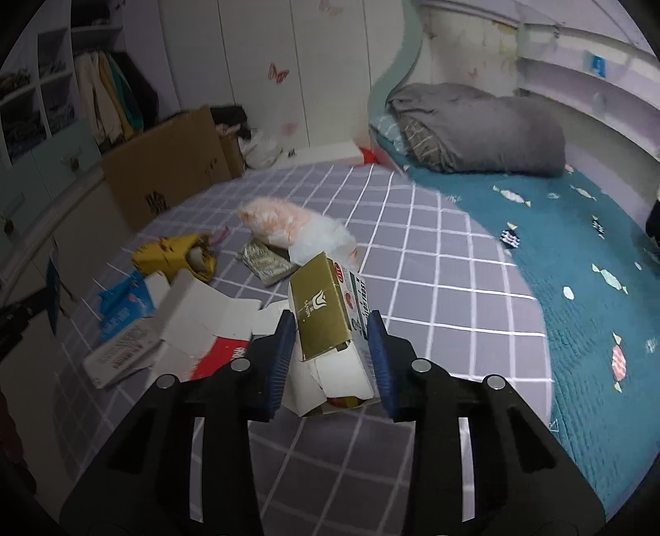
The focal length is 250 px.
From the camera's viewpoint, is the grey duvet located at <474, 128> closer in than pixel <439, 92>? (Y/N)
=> Y
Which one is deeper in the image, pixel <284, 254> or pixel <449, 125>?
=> pixel <449, 125>
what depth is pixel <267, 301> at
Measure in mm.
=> 209
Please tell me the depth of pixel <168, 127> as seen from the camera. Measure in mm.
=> 646
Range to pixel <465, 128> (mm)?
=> 806
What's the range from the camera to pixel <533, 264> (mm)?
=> 532
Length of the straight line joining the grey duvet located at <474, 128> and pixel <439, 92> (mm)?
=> 419
